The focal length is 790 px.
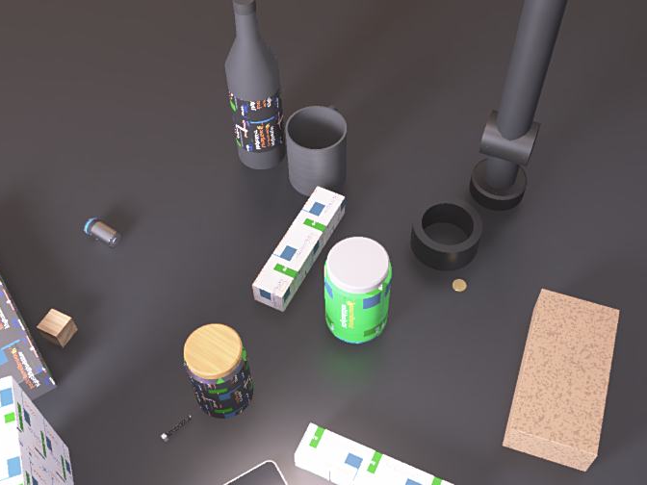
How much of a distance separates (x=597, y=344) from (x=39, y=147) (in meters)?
0.91

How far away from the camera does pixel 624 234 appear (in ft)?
3.85

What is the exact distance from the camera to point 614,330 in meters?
1.01

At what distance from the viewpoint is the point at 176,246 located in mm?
1174

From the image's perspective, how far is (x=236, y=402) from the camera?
985 millimetres

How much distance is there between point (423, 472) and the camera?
0.93m

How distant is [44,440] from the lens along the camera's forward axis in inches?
35.07

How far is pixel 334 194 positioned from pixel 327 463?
0.41 meters

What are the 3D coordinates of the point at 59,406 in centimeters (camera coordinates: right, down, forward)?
(-34.0, 21.2, 103.2)

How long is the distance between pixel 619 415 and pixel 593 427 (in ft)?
0.29

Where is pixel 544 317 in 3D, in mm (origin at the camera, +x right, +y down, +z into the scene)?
(293, 99, 1028)

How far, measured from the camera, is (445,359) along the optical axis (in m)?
1.06

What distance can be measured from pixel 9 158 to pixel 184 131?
0.910 ft

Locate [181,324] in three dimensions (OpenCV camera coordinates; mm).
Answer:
(-196, 114, 1098)

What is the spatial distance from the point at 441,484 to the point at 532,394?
161 mm

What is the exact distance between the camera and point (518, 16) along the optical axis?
4.811 feet

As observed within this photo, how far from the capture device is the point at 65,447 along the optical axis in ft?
3.24

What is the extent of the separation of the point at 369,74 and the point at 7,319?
0.71 meters
